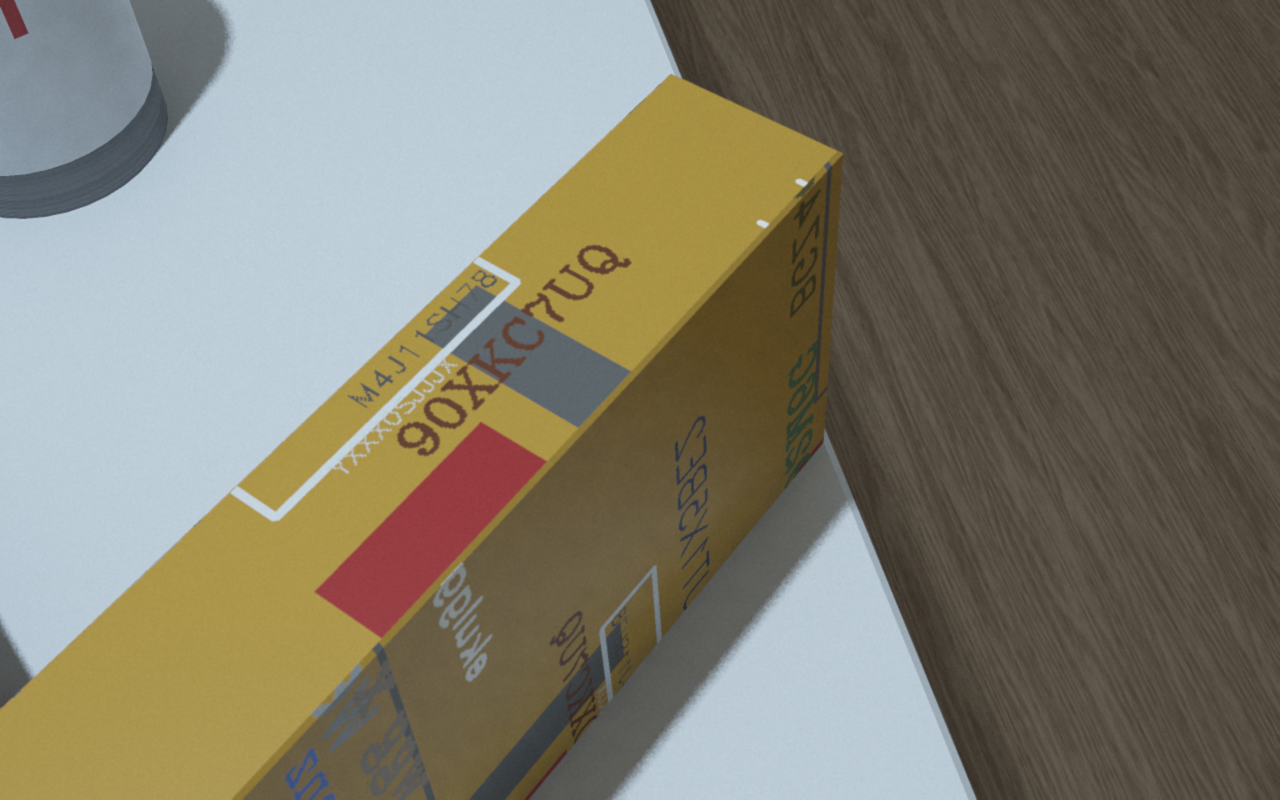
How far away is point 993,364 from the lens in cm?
131.0

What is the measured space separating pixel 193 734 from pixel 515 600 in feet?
0.190

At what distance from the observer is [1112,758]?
1103 mm

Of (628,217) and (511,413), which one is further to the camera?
(628,217)

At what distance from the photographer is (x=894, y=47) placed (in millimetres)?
1542

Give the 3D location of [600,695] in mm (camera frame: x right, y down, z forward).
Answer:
(-8, 57, 321)

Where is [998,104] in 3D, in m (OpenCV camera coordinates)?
(0.320, -0.264, 1.489)

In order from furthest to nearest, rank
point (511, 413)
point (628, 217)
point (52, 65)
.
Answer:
1. point (52, 65)
2. point (628, 217)
3. point (511, 413)

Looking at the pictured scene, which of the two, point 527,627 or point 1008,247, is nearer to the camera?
point 527,627

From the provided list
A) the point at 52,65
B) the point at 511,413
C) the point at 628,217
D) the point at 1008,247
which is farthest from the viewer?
the point at 1008,247

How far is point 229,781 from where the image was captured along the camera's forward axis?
22.5 centimetres

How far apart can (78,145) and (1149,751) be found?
0.895 metres

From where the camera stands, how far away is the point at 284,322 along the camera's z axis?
392 mm

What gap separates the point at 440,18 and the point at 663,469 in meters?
0.209

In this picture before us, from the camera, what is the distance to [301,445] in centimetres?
26.0

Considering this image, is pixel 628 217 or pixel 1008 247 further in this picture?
pixel 1008 247

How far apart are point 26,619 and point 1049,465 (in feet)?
3.286

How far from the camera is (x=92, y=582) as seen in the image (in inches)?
13.80

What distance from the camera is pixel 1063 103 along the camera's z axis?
4.875 feet

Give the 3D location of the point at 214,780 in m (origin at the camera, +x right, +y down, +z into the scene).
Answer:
(-0.058, 0.051, 0.226)

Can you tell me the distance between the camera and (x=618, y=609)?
30.8 centimetres

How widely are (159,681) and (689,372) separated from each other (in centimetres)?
10.0

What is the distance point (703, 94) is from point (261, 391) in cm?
13.5
